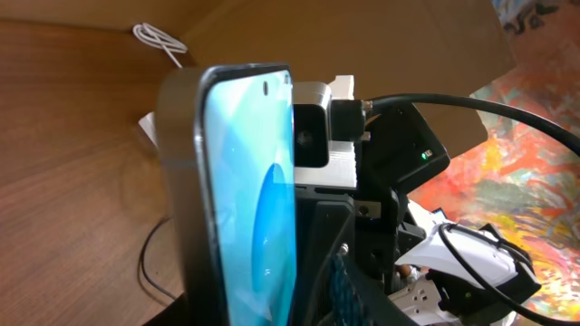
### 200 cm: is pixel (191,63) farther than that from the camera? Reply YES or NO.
NO

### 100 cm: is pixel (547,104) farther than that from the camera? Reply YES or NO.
YES

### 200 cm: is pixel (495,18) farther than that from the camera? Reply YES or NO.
NO

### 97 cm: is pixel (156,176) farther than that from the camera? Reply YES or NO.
NO

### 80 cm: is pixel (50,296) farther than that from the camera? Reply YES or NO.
NO

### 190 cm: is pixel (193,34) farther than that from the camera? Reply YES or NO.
NO

